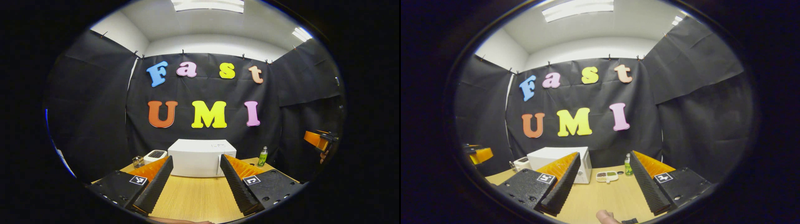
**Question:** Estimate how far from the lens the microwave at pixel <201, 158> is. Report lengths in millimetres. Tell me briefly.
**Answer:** The z-distance from the camera to the microwave at pixel <201, 158> is 512 mm.

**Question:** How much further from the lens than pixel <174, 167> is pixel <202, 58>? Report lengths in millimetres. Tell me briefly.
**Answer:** The depth gap between pixel <174, 167> and the farther pixel <202, 58> is 498 mm.

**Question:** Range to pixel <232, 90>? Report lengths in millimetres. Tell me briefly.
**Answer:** Pixel <232, 90> appears at a camera distance of 995 mm.

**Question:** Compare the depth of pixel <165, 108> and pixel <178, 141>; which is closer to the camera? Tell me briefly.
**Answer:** Of pixel <165, 108> and pixel <178, 141>, nearest the camera position is pixel <178, 141>.

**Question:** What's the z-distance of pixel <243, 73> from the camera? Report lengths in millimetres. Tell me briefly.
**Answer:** Pixel <243, 73> appears at a camera distance of 1002 mm.

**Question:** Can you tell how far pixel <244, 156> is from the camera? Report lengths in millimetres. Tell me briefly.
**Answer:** The distance between the lens and pixel <244, 156> is 890 mm.

